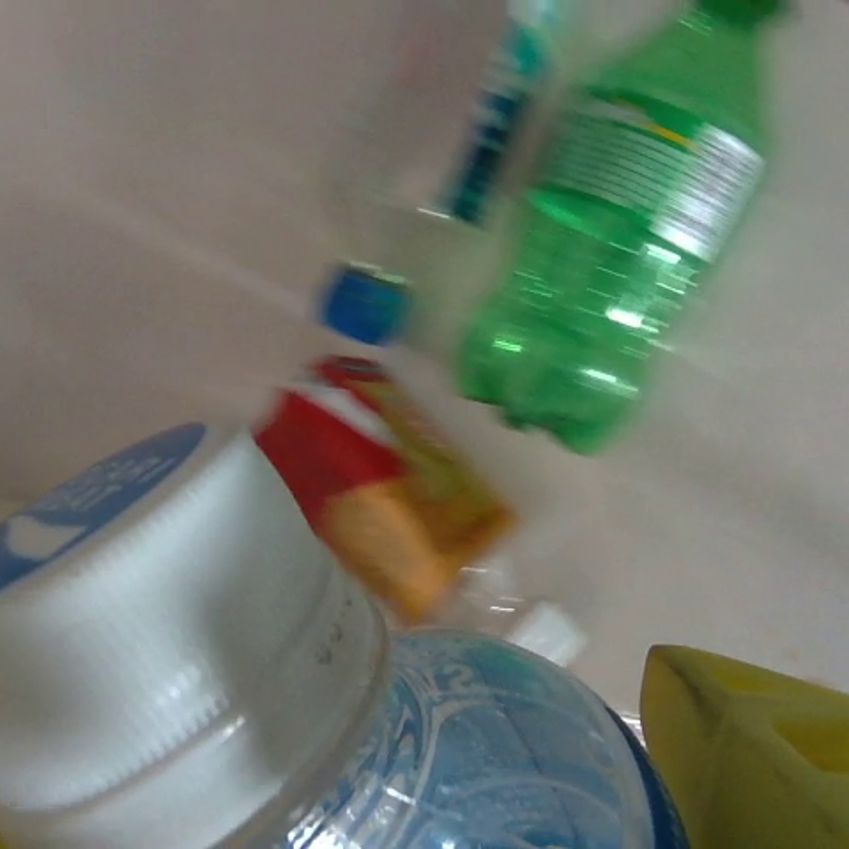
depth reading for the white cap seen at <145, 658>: 57 mm
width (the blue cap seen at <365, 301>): 30 mm
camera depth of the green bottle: 191 mm
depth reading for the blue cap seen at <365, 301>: 250 mm
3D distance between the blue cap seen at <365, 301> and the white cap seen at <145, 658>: 203 mm
